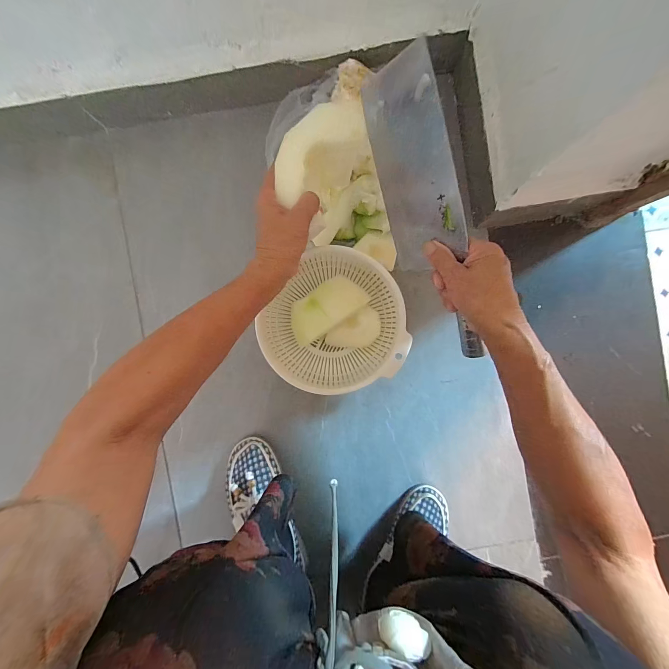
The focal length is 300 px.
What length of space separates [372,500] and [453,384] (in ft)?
0.802

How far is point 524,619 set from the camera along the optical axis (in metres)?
0.172

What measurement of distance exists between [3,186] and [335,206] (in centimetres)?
55.4

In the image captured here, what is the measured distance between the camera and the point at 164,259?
0.523 metres

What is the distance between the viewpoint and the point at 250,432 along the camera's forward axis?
0.509 m

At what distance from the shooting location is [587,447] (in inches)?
10.79

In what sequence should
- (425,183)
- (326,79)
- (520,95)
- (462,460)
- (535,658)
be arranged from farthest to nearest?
(462,460) → (326,79) → (520,95) → (425,183) → (535,658)

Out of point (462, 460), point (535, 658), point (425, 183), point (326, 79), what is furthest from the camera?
point (462, 460)

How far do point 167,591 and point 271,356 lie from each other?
303mm

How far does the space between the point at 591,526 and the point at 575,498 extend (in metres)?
0.022

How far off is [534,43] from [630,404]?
1.926 ft

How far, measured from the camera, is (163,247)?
0.521m

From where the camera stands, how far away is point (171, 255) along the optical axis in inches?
20.75

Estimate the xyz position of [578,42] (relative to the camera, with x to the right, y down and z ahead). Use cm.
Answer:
(28.2, -33.8, 34.9)

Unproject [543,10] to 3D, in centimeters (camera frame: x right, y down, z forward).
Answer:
(25.6, -39.7, 37.1)

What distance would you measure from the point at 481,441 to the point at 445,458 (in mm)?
69

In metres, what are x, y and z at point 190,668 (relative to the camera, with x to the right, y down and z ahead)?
(-0.057, 0.132, 0.119)

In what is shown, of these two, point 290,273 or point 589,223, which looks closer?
point 290,273

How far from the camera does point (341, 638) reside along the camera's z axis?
0.660ft

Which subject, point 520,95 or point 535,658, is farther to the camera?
point 520,95

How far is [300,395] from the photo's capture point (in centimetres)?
51.2

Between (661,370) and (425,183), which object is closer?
(425,183)

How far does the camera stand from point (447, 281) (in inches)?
13.01
